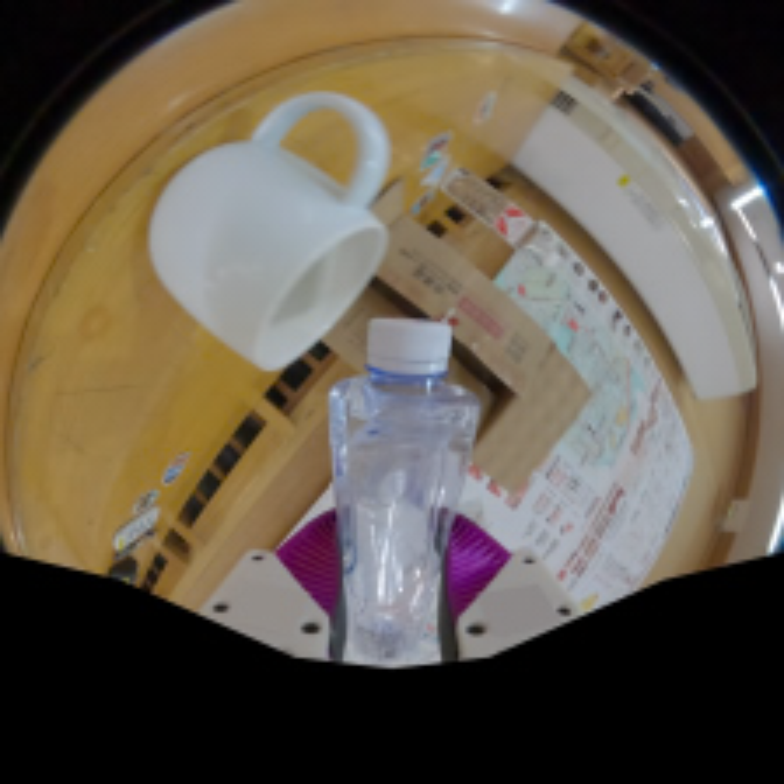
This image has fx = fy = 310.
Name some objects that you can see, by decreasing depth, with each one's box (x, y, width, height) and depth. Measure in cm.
1. printed paper poster: [466, 224, 227, 388]; 64.9 cm
2. cardboard box: [378, 217, 214, 273]; 41.0 cm
3. white mug: [150, 91, 238, 280]; 8.5 cm

